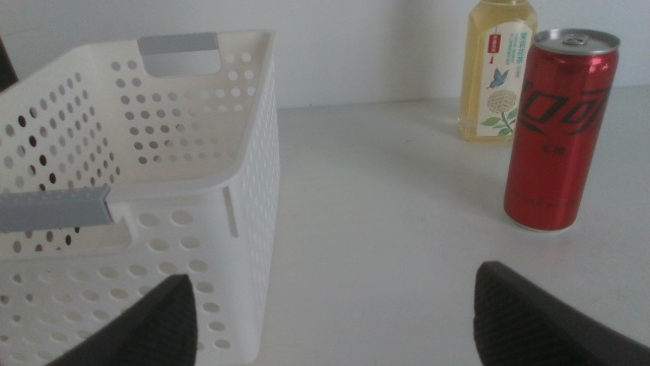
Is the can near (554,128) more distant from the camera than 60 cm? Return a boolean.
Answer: False
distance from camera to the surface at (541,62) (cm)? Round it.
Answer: In camera coordinates, the surface at (541,62) has a depth of 31 cm.
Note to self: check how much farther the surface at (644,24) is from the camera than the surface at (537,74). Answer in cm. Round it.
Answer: Along the viewing axis, the surface at (644,24) lies beyond the surface at (537,74) by 26 cm.
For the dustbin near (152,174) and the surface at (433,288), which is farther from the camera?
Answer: Looking at the dustbin near (152,174) and the surface at (433,288), the one further back is the dustbin near (152,174).
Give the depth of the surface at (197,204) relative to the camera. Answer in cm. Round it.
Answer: Relative to the camera, the surface at (197,204) sits at a depth of 21 cm.
